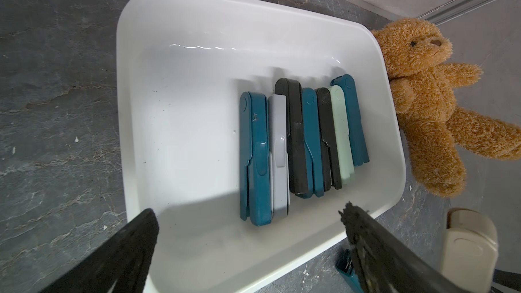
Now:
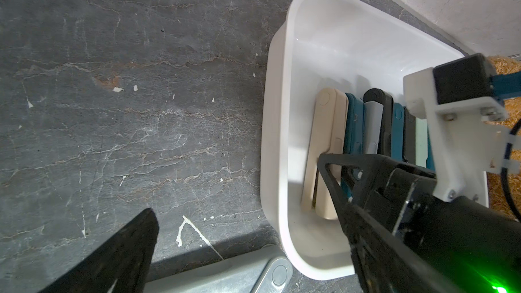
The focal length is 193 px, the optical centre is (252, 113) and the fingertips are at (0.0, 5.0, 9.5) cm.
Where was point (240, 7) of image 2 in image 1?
[98, 21]
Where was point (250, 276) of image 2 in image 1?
out of view
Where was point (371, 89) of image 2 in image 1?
[278, 81]
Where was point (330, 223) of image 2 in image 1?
[264, 226]
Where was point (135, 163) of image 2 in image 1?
out of view
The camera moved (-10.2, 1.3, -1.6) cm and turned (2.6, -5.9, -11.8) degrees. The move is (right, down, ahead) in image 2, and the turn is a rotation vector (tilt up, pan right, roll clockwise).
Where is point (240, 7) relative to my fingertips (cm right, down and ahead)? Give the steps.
Match in image 1: (98, 21)
Lens distortion: small
With the camera's turn undone = (98, 21) rotated by (-2.6, 5.9, 11.8) degrees = (150, 12)
Shift in x = 150 - 240 = -90 px
Pixels from centre = 150 - 252 = -102 px
Depth = (focal length · move right - pixels from centre · move ahead) / shift = (193 · (-10.2) - (-102) · (-1.6)) / (-90) = (-1968.6 - 163.2) / (-90) = -2131.8 / (-90) = 23.7 cm
Right of the camera ≈ -1.4 cm
Down from the camera ≈ -12.2 cm
From the fingertips = (right, down, depth) - fingertips = (-1.4, -12.2, 23.7) - (0.0, 5.0, 9.5) = (-1.4, -17.2, 14.2) cm
Between the fingers? no
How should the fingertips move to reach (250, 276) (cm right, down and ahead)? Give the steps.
Match in image 1: out of view, so can't triangulate
Depth ≈ 18.9 cm
Right of the camera ≈ -0.1 cm
Down from the camera ≈ 15.0 cm
From the fingertips = (right, down, depth) - fingertips = (-0.1, 15.0, 18.9) - (0.0, 5.0, 9.5) = (-0.1, 10.0, 9.4) cm
Between the fingers? no
